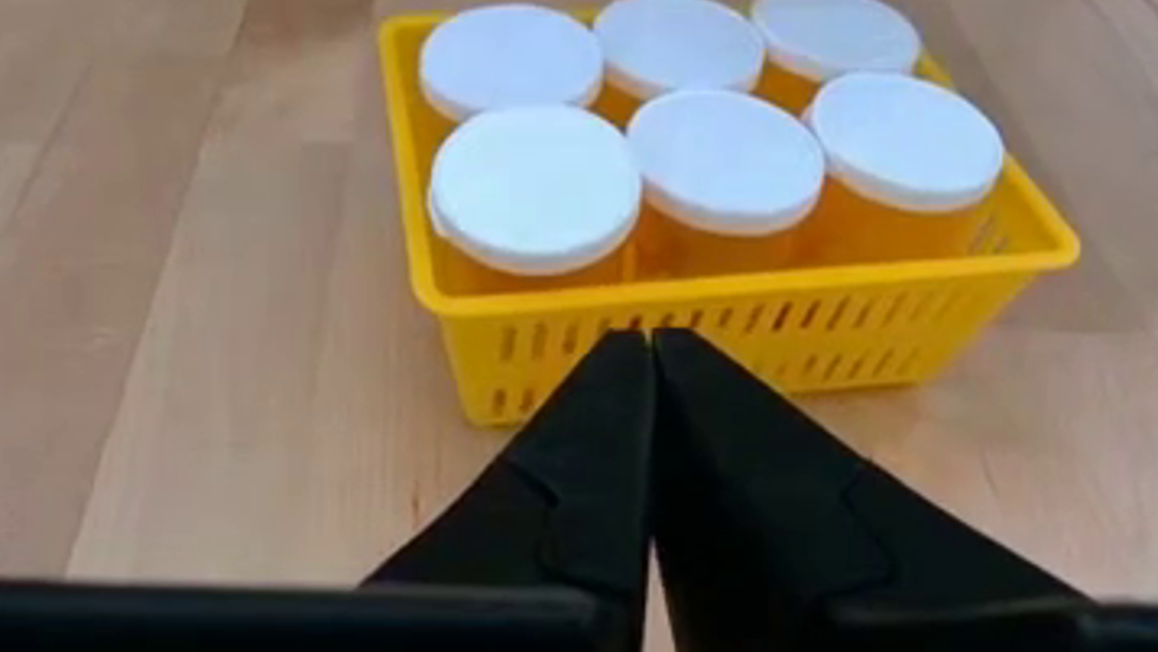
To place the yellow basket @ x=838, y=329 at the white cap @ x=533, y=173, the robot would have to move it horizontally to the left in the image.
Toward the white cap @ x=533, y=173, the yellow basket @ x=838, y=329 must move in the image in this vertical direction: up.
